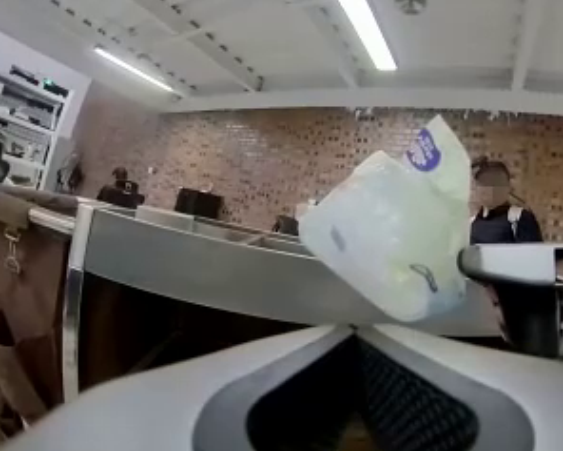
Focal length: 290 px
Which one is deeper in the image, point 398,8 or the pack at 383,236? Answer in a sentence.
In this photo, of the pack at 383,236 and point 398,8, the more distant one is point 398,8.
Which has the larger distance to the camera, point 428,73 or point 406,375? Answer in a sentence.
From the camera's viewpoint, the farther of point 428,73 and point 406,375 is point 428,73.
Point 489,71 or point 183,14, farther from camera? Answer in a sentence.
Between point 489,71 and point 183,14, the greater distance from the camera belongs to point 183,14.
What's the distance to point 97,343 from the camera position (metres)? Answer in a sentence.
From the viewpoint of this photo, point 97,343 is 0.41 meters away.
